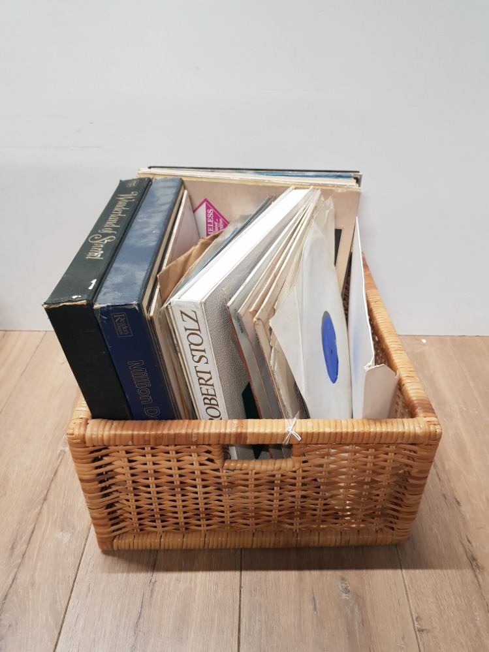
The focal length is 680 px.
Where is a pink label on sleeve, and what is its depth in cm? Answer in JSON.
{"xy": [209, 218], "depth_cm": 97.5}
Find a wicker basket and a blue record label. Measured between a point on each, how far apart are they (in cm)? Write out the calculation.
Wicker basket: at (261, 491), depth ≈ 80.4 cm
Blue record label: at (330, 346), depth ≈ 88.2 cm
Offset in the image plane ≈ 19.2 cm
Depth offset = 88.2 - 80.4 = 7.8 cm
Distance = sqrt(offset in the image plane^2 + depth offset^2) = sqrt(19.2^2 + 7.8^2) = 20.7 cm
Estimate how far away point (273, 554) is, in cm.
85.2
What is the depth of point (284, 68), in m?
0.92
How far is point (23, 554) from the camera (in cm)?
85.7
